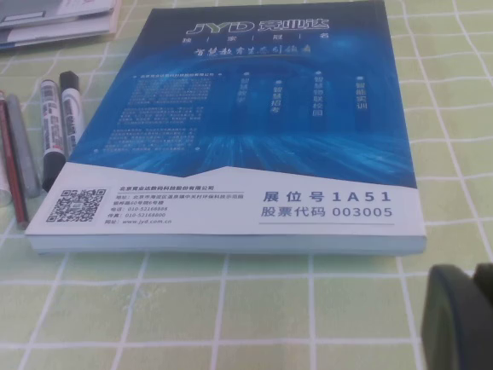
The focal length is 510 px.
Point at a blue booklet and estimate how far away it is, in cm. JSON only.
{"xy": [245, 132], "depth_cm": 33.4}
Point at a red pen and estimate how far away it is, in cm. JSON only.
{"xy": [21, 216], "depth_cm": 33.2}
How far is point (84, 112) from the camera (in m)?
0.43
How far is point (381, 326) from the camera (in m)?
0.25
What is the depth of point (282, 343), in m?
0.25
